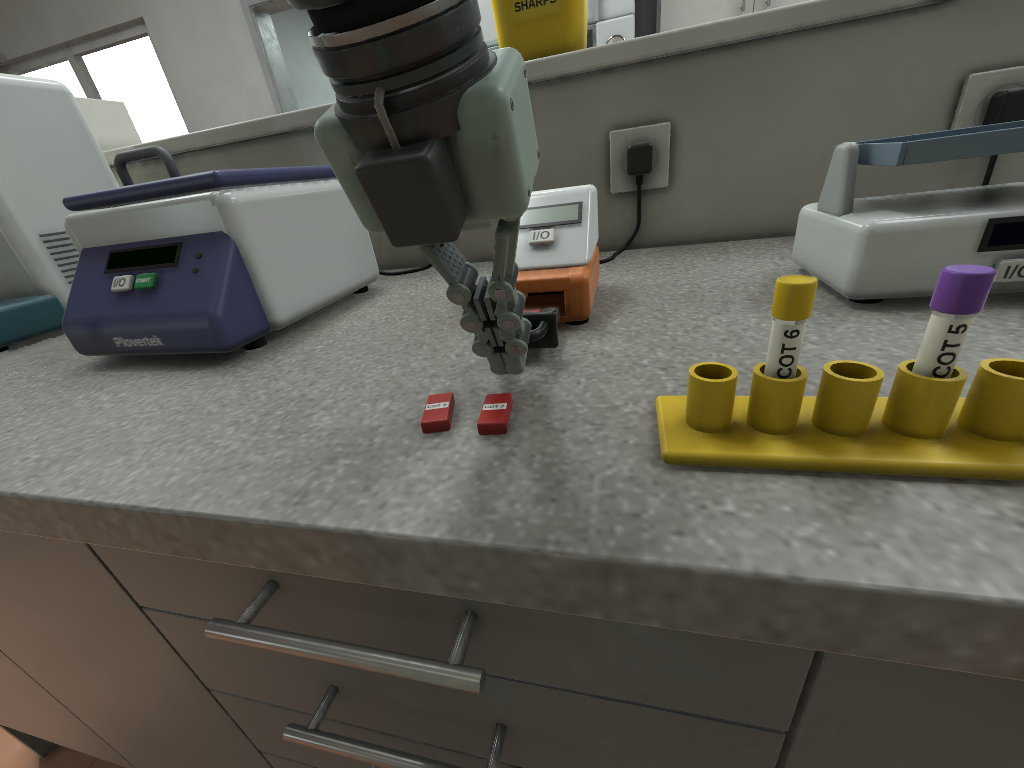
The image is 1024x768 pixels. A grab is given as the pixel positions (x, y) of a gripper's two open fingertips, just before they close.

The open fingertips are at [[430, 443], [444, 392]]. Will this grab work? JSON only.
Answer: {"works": true}

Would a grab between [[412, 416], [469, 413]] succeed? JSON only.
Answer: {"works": true}

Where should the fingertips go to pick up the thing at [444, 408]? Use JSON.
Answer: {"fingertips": [[411, 418], [468, 411]]}

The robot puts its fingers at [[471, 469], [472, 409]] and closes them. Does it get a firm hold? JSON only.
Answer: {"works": false, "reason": "slips"}

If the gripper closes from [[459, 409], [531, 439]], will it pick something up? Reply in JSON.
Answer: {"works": false, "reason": "blocked"}

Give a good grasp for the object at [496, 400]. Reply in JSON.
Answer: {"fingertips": [[465, 419], [527, 414]]}

